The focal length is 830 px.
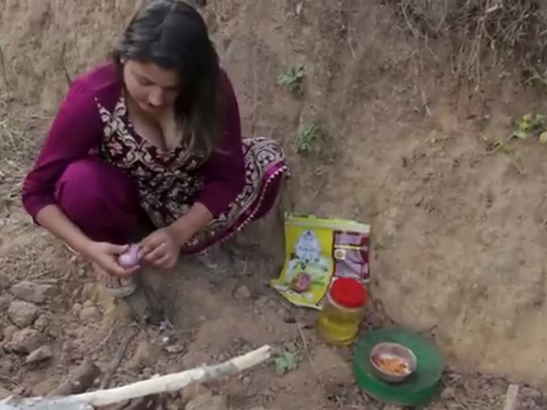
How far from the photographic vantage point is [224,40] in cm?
254

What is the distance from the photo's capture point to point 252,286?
7.70 feet

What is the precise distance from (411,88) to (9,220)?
125 centimetres

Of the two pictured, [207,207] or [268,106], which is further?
[268,106]

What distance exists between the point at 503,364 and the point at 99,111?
1.21 meters

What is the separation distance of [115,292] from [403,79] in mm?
998

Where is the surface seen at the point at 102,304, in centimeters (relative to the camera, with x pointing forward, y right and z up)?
(225, -46, -27)

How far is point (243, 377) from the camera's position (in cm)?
211

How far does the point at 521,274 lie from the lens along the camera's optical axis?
214 cm

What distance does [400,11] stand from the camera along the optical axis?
2370mm

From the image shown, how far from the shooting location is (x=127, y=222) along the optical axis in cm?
214

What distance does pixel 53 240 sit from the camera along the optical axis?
95.0 inches

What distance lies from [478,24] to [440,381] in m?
0.98

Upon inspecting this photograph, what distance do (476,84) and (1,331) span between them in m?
1.43

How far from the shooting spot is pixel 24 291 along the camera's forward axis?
2255mm

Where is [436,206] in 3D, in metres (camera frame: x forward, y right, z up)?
(2.25, 0.44, -0.01)

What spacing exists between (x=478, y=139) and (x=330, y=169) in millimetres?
423

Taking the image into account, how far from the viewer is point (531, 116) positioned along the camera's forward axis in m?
2.22

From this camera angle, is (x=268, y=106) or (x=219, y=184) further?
(x=268, y=106)

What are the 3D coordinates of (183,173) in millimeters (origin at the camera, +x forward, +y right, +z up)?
(2112, -228, 80)
